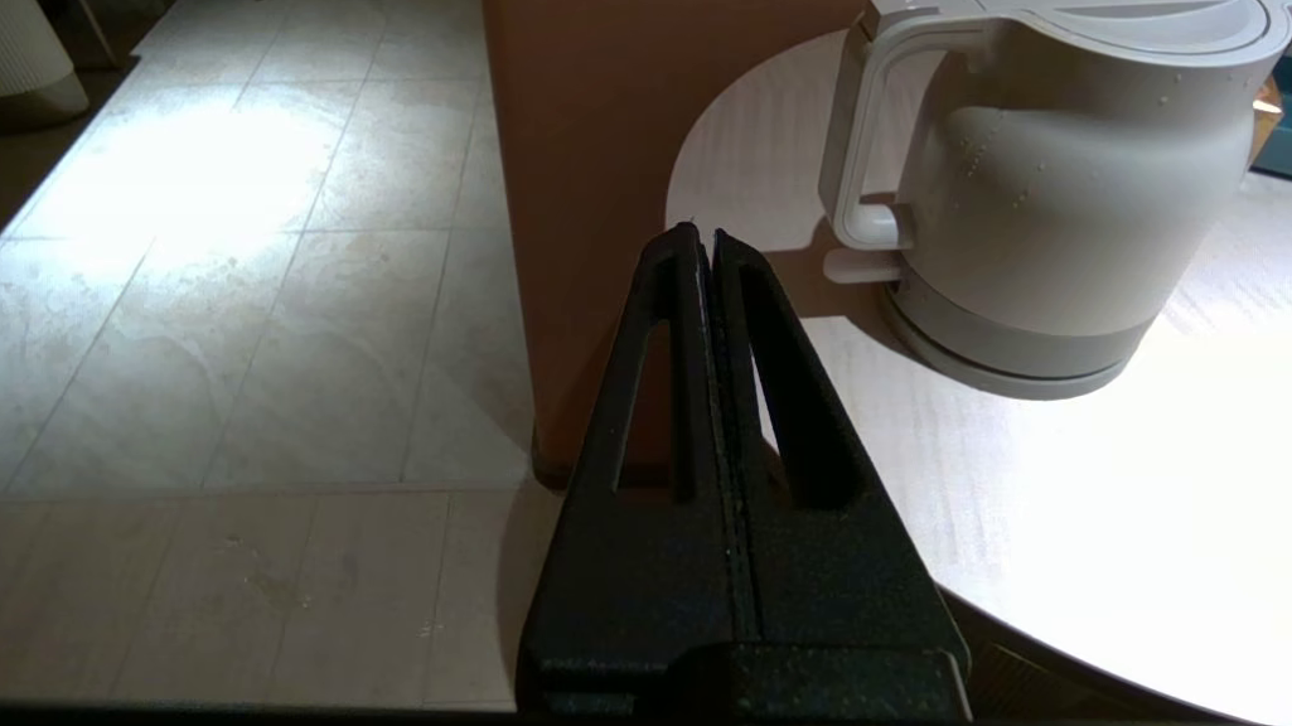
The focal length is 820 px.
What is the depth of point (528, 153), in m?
0.833
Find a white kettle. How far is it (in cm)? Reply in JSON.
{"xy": [1112, 43], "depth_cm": 31.6}
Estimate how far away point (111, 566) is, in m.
1.147
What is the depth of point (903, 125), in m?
0.598
